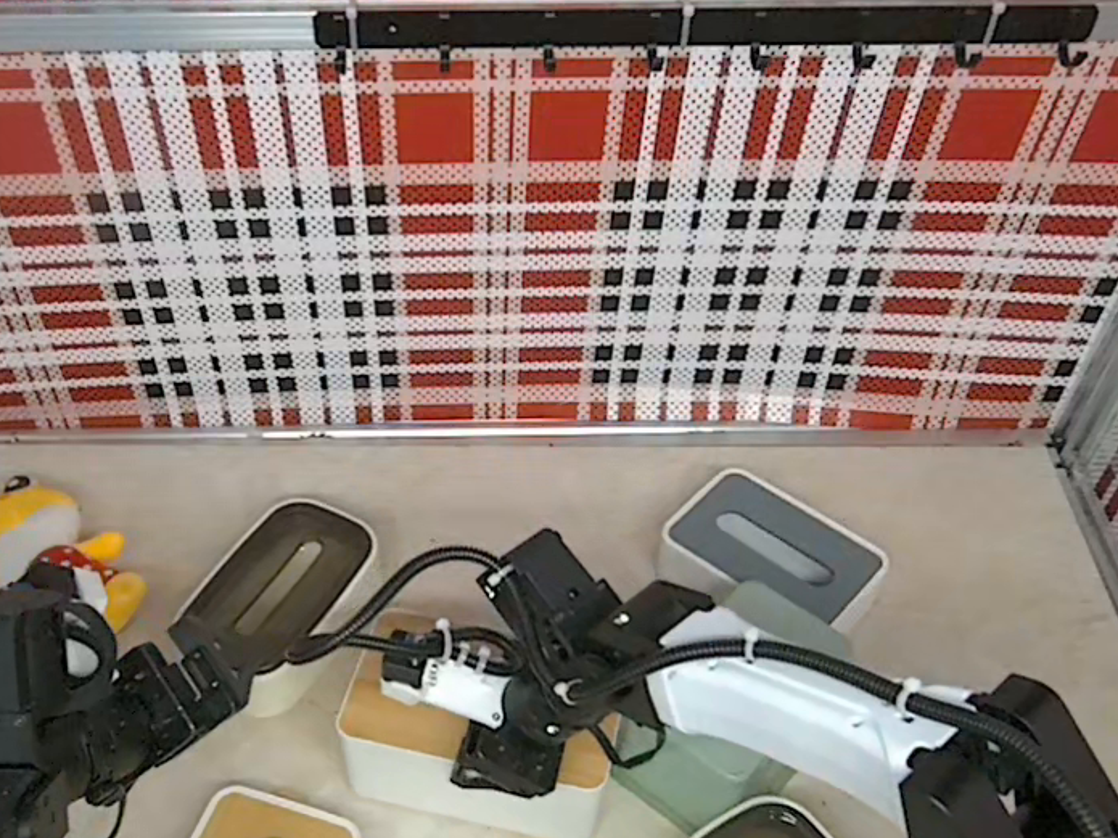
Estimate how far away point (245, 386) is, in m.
1.249
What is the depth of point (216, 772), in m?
0.989
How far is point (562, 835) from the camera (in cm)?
94.9
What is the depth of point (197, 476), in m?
1.207
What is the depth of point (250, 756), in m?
0.999
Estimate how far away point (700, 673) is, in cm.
63.9
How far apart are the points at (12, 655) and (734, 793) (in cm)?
53.0
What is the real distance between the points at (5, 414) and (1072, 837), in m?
1.088
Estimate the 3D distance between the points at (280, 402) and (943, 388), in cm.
70.3
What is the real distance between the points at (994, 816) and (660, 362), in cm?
79.1
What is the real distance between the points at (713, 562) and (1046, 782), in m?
0.512
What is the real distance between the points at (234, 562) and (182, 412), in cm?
30.0
